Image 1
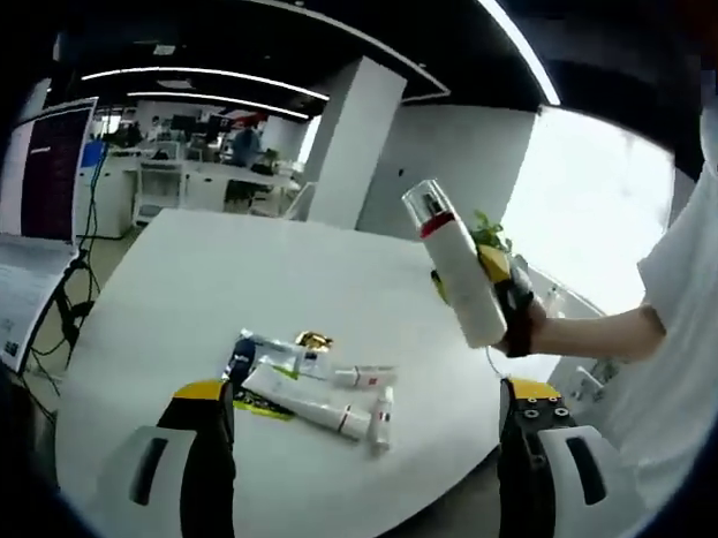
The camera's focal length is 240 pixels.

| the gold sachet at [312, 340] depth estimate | 0.46 meters. |
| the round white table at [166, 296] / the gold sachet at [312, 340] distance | 0.34 meters. |
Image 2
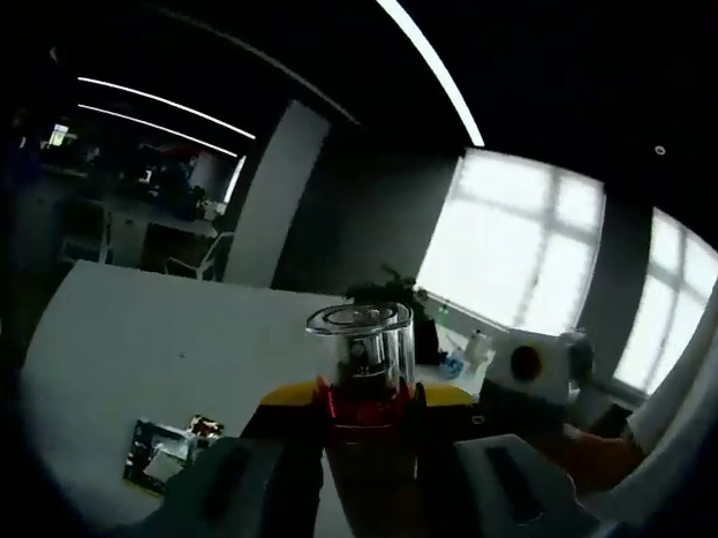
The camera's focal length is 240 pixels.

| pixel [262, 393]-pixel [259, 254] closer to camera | Pixel [262, 393]. |
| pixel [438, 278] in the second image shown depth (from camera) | 2.56 meters. |
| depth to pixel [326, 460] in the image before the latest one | 0.24 meters. |
